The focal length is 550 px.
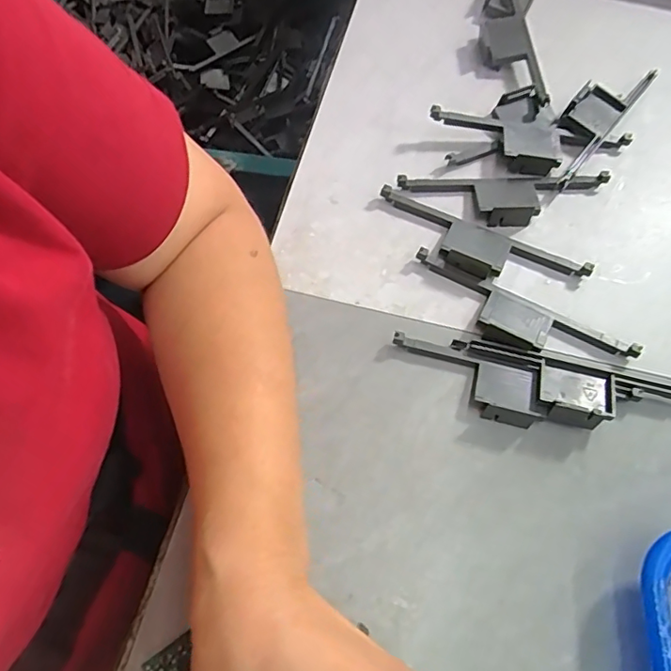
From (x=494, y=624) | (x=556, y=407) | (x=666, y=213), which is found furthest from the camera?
(x=666, y=213)

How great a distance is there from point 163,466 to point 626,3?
516 mm

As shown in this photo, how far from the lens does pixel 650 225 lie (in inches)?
14.17

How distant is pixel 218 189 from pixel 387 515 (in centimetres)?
18.6

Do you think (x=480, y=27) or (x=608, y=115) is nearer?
(x=608, y=115)

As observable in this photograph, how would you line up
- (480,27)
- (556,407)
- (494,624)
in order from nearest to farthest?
1. (494,624)
2. (556,407)
3. (480,27)

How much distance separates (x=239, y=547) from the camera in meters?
0.19

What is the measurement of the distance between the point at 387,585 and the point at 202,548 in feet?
0.38

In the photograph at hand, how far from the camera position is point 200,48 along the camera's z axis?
2.552 feet

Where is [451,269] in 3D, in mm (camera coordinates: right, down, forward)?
(73, -41, 342)

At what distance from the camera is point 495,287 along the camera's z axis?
33.6 centimetres

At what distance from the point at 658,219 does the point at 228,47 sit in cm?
62.8

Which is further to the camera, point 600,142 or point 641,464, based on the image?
point 600,142

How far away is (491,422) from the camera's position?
1.007 ft

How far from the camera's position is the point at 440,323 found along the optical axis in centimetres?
33.0

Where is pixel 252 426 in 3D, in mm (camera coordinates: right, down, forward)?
(-34, 37, 225)

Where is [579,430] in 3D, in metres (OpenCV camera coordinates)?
(0.135, 0.053, 0.302)

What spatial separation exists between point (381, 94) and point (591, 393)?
256mm

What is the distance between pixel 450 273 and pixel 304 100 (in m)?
0.49

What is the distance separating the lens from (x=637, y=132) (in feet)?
1.31

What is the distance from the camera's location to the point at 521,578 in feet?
0.89

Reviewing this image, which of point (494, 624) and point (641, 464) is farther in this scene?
point (641, 464)

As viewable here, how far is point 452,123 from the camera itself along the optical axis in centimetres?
37.9
